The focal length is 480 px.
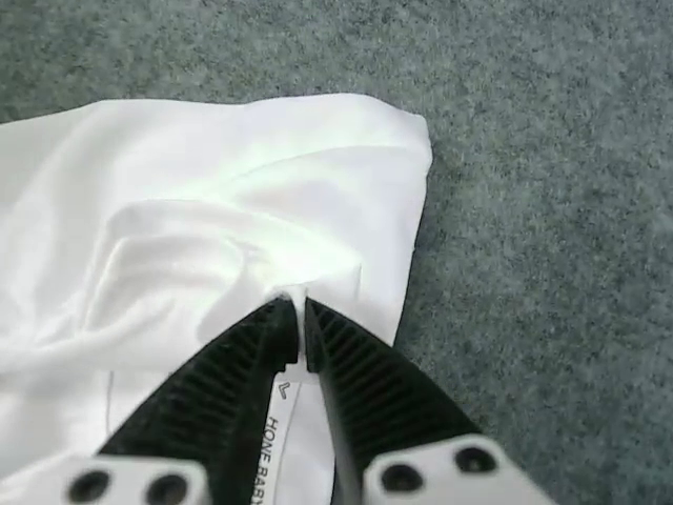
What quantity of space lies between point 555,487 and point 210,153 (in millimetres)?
169

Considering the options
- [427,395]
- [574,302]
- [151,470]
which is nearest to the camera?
[151,470]

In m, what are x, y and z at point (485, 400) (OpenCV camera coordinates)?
(0.056, 0.055, 0.172)

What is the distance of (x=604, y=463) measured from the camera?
17.4 cm

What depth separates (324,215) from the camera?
16.0 centimetres

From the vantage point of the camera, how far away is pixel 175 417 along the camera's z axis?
0.293ft

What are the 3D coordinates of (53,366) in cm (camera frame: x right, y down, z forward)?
(-8.3, 3.6, 14.3)

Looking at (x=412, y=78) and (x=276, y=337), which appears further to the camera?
(x=412, y=78)

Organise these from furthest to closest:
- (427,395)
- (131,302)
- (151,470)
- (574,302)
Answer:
1. (574,302)
2. (131,302)
3. (427,395)
4. (151,470)

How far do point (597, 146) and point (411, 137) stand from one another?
84 millimetres

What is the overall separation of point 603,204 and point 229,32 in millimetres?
160

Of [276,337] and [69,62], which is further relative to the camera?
[69,62]

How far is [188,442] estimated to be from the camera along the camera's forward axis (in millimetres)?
84

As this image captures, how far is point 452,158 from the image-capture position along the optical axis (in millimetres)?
185

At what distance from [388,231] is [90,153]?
0.344 ft

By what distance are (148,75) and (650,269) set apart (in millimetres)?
205

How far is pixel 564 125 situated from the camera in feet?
0.633

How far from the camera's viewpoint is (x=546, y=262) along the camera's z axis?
0.183m

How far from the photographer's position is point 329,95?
0.560 feet

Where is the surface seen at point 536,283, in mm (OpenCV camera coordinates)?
(78, 14, 182)

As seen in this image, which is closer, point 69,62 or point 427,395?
point 427,395

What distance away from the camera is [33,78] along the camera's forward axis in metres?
0.170

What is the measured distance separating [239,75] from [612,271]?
162 millimetres
